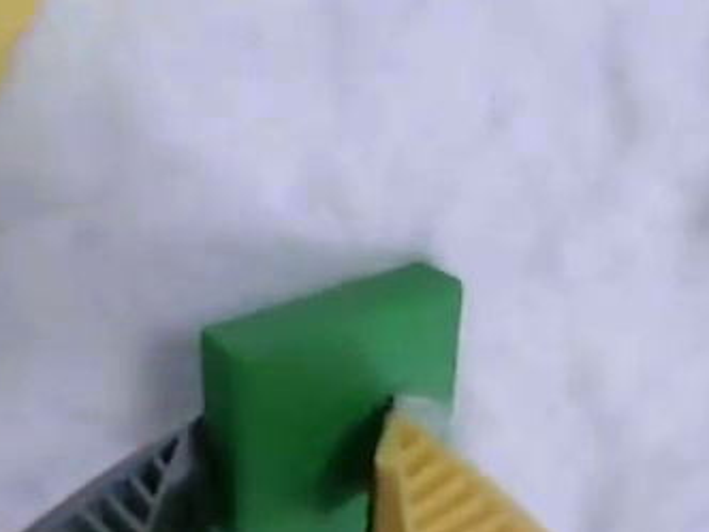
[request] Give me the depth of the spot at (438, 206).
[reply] roughly 5.2in
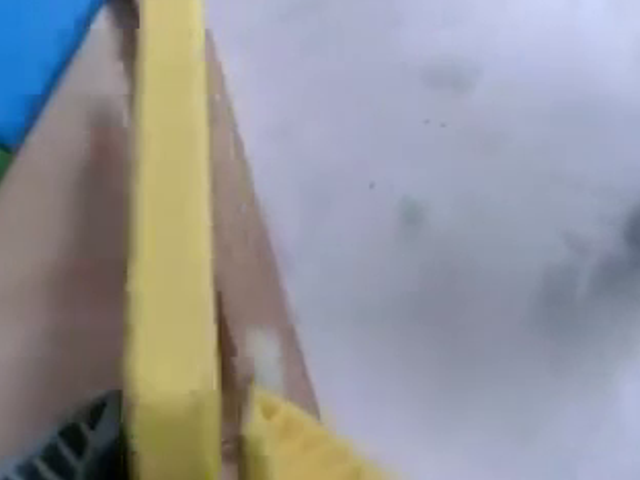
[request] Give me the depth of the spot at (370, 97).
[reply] roughly 6.4in
